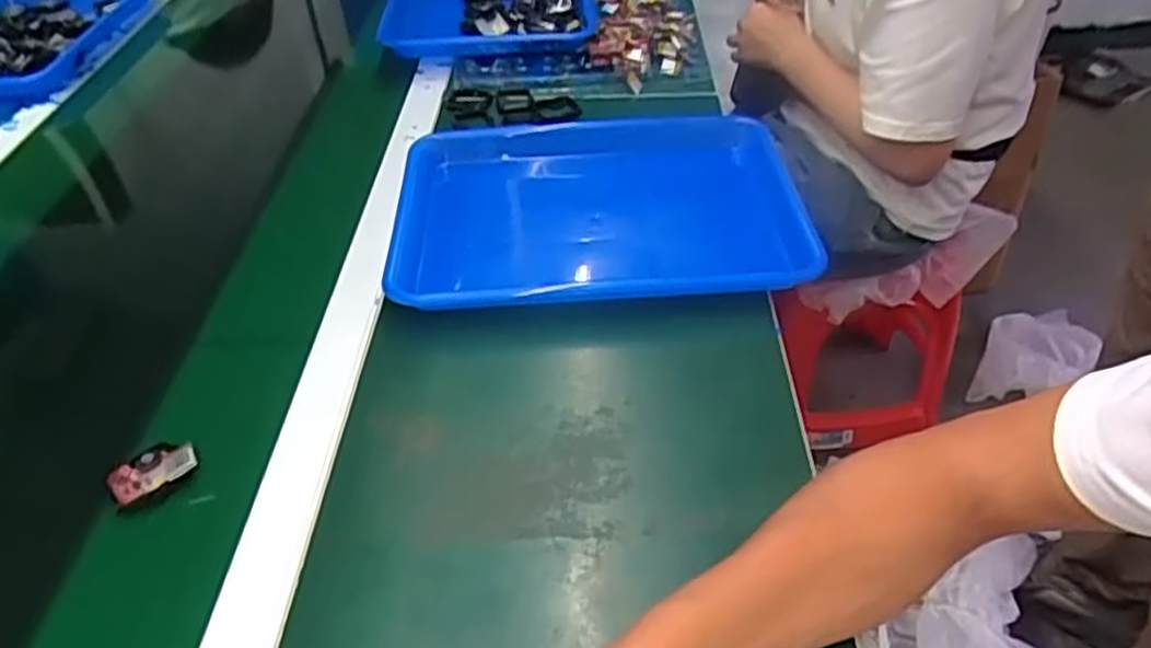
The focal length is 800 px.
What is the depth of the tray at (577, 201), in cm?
68.4
